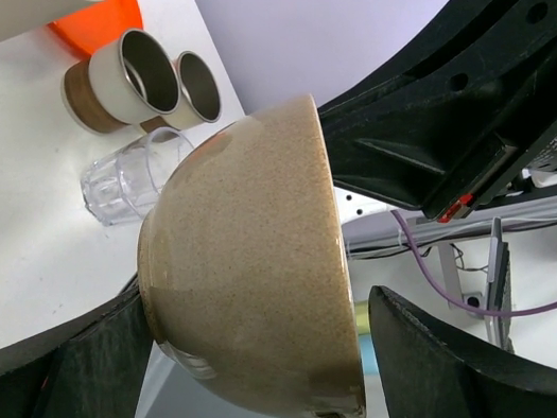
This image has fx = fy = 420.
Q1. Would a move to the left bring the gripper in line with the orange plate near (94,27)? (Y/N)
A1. Y

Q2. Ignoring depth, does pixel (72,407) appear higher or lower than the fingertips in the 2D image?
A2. lower

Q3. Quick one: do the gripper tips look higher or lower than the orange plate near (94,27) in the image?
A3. lower

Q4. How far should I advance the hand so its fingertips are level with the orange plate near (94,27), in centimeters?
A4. 36.1 cm

